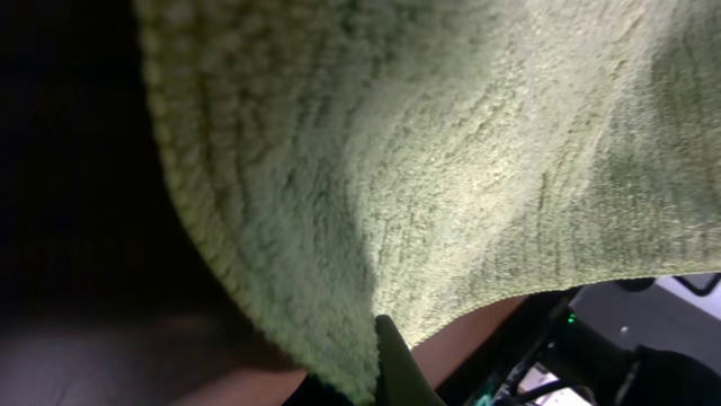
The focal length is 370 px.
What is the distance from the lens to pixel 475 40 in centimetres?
9.0

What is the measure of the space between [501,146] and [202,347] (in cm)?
10.1

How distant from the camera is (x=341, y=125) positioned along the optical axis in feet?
0.259

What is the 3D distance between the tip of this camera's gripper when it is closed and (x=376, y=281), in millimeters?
16

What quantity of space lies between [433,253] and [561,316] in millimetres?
303

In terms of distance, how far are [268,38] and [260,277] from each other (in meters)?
0.044

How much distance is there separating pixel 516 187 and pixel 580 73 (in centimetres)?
4.6

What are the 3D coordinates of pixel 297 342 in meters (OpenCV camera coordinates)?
(-0.014, 0.029, 0.078)

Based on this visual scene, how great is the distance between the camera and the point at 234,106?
6.1cm

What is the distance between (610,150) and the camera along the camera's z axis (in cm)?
16.2

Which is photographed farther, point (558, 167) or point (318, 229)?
point (558, 167)

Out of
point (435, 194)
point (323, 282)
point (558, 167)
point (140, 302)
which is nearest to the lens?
point (140, 302)

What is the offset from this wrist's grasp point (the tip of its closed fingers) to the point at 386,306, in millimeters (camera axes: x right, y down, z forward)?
(8, -2, 17)

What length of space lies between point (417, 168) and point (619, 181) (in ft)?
0.393

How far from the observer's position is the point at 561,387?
1.089 feet

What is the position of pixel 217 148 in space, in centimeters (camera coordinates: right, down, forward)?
(-2.5, -0.9, 6.2)

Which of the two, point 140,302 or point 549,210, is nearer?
point 140,302

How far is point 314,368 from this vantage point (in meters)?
0.065

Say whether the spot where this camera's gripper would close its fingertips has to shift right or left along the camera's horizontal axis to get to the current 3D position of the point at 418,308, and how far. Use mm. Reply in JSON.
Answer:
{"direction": "right", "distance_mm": 20}

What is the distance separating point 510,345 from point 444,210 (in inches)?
10.07

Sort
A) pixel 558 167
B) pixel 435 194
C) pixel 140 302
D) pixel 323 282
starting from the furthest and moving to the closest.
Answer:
pixel 558 167 > pixel 435 194 > pixel 323 282 > pixel 140 302

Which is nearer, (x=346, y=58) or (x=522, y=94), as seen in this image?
(x=346, y=58)

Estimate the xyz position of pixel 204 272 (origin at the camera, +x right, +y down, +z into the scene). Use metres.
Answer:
(-0.030, 0.013, 0.068)

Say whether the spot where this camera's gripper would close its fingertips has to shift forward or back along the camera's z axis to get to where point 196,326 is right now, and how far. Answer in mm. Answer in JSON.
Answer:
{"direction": "back", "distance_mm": 21}

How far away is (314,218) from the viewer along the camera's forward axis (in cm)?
8.2

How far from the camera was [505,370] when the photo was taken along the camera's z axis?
306 millimetres

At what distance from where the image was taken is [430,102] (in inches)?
3.59
